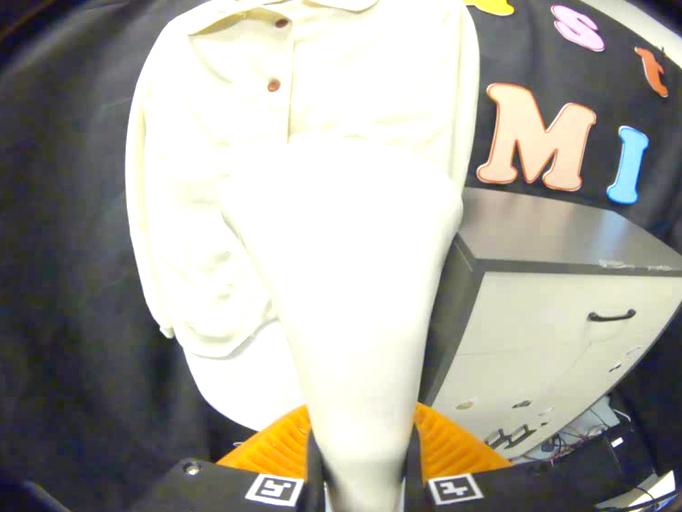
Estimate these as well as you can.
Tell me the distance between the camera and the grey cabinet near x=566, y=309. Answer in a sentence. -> The grey cabinet near x=566, y=309 sits 28.9 cm from the camera.
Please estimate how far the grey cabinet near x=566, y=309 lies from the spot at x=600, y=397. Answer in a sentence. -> Taking depth into account, the grey cabinet near x=566, y=309 and the spot at x=600, y=397 are 50.2 cm apart.
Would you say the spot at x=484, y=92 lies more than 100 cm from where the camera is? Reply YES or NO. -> NO
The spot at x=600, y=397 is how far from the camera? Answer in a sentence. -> The z-distance from the camera to the spot at x=600, y=397 is 42.8 cm.
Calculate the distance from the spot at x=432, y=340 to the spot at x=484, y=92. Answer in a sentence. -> As the crow flies, the spot at x=432, y=340 to the spot at x=484, y=92 is 64.6 cm.
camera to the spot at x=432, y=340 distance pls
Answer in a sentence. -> The spot at x=432, y=340 sits 38.4 cm from the camera.
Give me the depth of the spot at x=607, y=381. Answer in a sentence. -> Along the camera's viewing axis, the spot at x=607, y=381 is 38.9 cm out.
